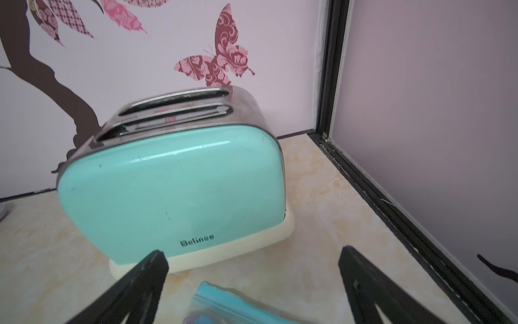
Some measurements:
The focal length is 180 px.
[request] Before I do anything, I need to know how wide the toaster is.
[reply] approximately 23.9 cm
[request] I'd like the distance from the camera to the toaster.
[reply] approximately 19.5 cm
